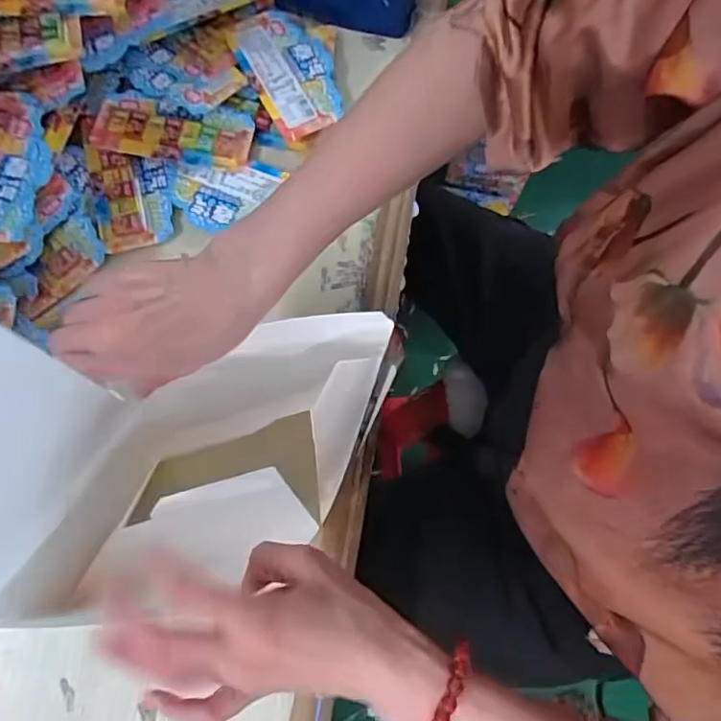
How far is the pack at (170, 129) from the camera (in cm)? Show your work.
Opposite edges: (93, 119), (251, 145)
Actual size ≈ 15.0 cm
Apparent size = √((251 - 93)² + (145 - 119)²) = 160 px
Focal length ≈ 550 px
Distance = focal length × actual size / apparent size = 550 × 15.0 / 160 = 51.6 cm
